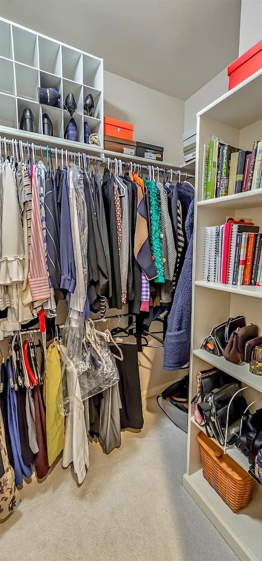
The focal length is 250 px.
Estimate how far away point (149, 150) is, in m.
1.780
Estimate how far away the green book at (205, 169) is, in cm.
123.4
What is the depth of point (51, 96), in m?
1.400
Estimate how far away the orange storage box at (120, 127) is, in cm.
167.5
